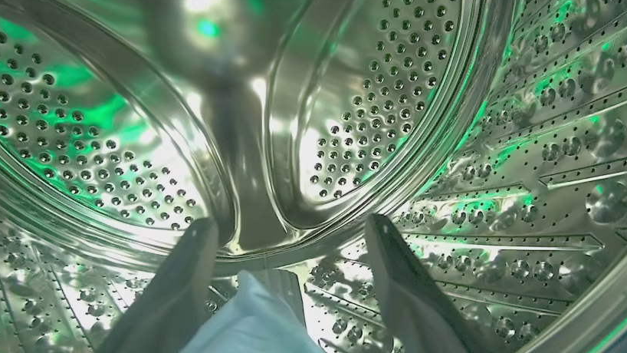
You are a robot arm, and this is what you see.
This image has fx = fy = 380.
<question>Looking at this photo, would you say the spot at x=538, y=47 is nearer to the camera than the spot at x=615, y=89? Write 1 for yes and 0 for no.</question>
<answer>0</answer>
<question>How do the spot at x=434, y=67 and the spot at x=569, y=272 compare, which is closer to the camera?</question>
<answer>The spot at x=569, y=272.</answer>
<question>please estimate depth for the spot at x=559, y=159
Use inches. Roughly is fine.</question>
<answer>10 in.</answer>
